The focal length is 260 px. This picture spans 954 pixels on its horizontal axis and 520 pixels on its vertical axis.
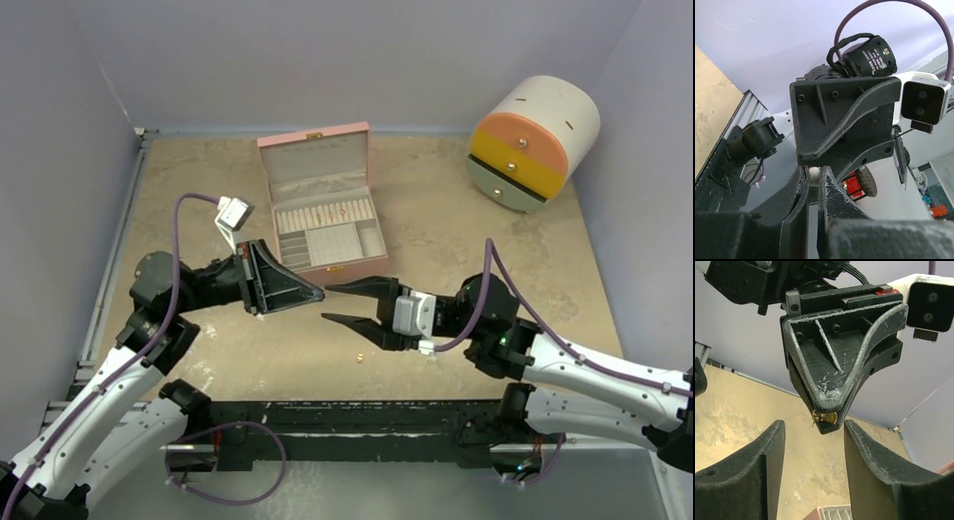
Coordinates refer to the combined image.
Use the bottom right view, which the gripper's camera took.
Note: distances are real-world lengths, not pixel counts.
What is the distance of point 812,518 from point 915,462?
22.38 inches

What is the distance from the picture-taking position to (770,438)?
4.27 inches

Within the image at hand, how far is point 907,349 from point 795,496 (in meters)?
0.540

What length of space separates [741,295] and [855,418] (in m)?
0.668

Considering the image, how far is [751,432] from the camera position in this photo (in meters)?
0.576

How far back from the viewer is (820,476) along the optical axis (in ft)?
1.949

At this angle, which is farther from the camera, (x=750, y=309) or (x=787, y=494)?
(x=750, y=309)

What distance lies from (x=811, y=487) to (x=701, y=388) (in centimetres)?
31.0

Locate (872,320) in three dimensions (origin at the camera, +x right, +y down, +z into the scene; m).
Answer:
(0.038, -0.055, 0.206)

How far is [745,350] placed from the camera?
724 mm

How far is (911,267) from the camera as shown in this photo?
638mm

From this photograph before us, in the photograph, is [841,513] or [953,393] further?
[953,393]

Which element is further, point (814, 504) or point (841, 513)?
point (814, 504)

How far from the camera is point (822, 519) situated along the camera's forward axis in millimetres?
418

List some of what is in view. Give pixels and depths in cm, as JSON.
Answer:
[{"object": "mixed jewelry", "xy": [824, 419], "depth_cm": 14.9}]

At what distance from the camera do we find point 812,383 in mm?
156

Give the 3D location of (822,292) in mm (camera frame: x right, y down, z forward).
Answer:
(-2, -78, 205)

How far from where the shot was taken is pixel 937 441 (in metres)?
0.845
